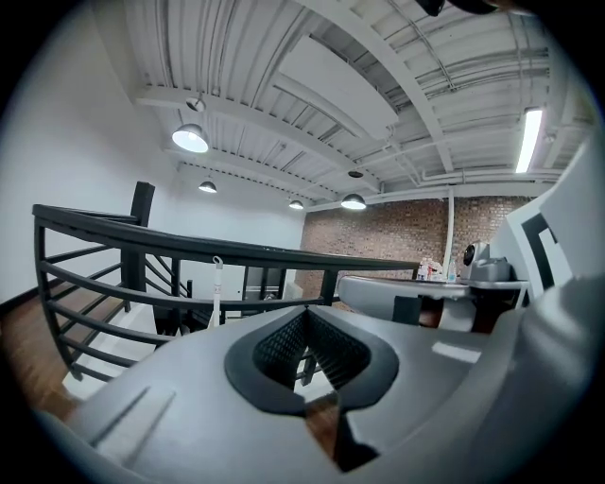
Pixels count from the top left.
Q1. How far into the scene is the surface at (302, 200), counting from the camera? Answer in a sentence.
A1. In camera coordinates, the surface at (302, 200) has a depth of 6.40 m.

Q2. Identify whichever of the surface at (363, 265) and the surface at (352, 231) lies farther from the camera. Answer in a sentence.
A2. Between the surface at (352, 231) and the surface at (363, 265), the one that lies farther from the camera is the surface at (352, 231).

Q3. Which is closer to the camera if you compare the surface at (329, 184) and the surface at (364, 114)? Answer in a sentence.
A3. Looking at the surface at (329, 184) and the surface at (364, 114), the camera sits closer to the surface at (364, 114).

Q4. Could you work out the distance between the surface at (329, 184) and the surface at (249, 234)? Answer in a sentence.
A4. The direct distance between the surface at (329, 184) and the surface at (249, 234) works out to 3.51 m.

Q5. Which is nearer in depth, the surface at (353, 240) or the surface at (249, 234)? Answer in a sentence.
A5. Between the surface at (353, 240) and the surface at (249, 234), the one that comes first in depth is the surface at (353, 240).

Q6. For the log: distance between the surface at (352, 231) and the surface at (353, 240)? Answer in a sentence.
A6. The surface at (352, 231) and the surface at (353, 240) sit about 0.30 m from each other.

